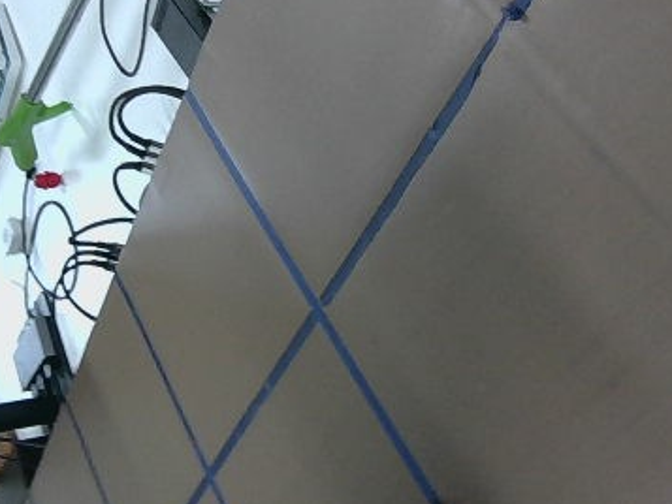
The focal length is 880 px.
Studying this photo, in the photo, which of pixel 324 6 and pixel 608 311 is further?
pixel 324 6

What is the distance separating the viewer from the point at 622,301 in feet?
1.44

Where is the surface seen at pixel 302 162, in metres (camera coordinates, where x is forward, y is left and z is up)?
(0.617, 0.024, 0.063)

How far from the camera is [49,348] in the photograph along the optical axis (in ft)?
3.94

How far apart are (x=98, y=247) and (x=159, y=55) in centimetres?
23.1

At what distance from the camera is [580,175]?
44.6cm

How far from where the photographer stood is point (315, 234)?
0.61m

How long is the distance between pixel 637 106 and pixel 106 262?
68.3cm

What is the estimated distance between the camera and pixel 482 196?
0.49 meters

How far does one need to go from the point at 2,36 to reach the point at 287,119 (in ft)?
2.57

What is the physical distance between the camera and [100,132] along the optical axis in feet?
3.44

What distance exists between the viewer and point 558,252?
0.46 metres

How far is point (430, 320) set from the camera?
0.54 meters

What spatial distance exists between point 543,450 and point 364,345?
0.474ft

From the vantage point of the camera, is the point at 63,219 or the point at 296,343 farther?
the point at 63,219

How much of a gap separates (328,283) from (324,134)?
0.10 meters

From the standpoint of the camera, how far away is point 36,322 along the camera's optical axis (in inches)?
48.40

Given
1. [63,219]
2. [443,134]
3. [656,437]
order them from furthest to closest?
1. [63,219]
2. [443,134]
3. [656,437]

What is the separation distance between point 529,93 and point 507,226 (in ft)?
0.24

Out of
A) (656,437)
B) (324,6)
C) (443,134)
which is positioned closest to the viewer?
(656,437)

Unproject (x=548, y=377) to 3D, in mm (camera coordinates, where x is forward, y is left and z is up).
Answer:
(475, -111, -66)

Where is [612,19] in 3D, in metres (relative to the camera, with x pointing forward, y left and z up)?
(0.423, -0.129, 0.109)
